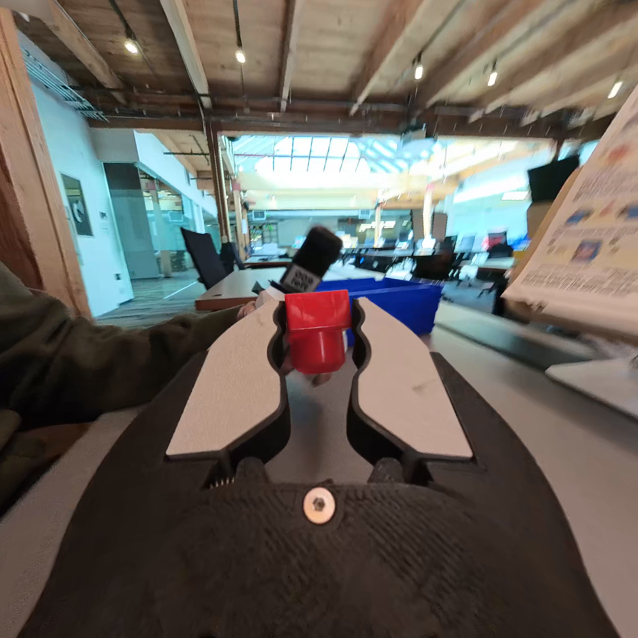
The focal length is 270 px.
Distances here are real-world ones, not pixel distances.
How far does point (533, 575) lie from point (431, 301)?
1.741 ft

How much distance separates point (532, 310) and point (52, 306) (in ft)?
1.930

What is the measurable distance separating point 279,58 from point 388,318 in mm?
5148

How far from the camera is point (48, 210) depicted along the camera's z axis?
69.2cm

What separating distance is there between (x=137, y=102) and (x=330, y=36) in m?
3.087

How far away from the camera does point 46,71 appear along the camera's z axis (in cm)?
305.6

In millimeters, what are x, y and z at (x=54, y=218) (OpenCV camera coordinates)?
(-701, -266, 709)

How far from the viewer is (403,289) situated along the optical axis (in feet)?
1.639

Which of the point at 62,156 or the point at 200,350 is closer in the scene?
the point at 200,350

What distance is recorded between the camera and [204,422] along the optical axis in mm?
69

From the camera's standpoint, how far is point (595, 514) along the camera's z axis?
0.610 ft

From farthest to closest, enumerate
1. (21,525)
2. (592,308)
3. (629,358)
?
1. (629,358)
2. (592,308)
3. (21,525)

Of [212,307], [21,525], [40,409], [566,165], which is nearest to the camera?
[21,525]

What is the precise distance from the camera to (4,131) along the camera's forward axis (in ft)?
1.939

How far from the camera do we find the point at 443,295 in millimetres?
4147

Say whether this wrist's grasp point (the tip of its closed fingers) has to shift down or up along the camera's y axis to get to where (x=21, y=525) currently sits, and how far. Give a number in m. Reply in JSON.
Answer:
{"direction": "down", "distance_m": 0.154}

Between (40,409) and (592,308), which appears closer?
(592,308)

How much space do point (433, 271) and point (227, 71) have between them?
416.0 centimetres

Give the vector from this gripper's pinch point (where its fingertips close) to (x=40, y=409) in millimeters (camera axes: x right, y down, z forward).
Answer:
(-328, 114, 170)

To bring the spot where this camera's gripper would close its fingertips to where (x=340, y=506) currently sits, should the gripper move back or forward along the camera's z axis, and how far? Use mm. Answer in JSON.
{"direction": "back", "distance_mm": 95}

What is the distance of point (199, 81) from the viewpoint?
3.729 meters

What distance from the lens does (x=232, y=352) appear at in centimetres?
9.2

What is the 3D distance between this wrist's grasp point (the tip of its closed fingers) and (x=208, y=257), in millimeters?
1445

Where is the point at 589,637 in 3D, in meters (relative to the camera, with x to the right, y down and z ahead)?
(0.039, 0.046, 0.039)

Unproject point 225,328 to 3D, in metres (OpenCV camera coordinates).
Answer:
(-0.122, 0.012, 0.347)

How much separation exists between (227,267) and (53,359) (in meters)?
3.421
